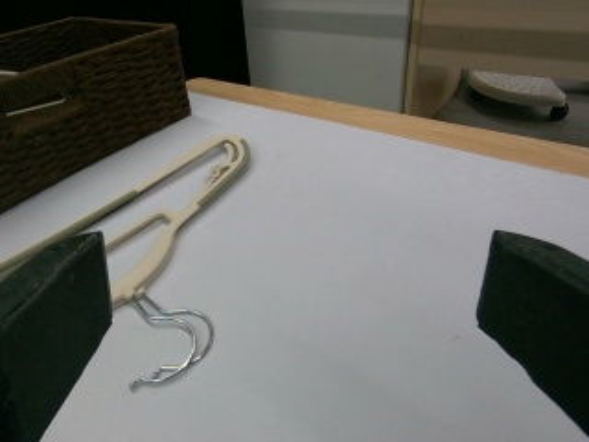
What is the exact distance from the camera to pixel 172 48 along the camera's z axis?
1.606 feet

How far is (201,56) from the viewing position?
142.5 cm

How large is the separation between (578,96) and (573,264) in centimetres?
216.5

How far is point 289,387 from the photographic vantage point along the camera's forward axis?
23.2 centimetres

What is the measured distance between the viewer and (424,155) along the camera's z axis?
0.418 meters

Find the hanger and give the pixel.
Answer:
[172, 216]

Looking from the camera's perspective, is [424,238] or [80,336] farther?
[424,238]

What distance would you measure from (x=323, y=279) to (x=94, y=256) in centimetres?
22.7

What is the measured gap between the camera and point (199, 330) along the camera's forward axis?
26.6 cm

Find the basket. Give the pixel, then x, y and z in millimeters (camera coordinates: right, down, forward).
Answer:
(6, 129), at (-285, -91, 368)

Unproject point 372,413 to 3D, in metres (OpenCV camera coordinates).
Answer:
(0.042, 0.104, 0.219)

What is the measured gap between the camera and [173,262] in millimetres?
321

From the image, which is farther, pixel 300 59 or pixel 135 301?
pixel 300 59

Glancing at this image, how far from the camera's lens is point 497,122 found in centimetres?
171.4

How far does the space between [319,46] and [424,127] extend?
4.029 feet

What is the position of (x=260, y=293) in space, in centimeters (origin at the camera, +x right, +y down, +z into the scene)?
(-2.5, 5.3, 28.9)

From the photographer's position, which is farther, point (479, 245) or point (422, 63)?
point (422, 63)

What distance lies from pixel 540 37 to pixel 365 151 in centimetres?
110.8

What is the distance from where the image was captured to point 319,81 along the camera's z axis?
1.668 m
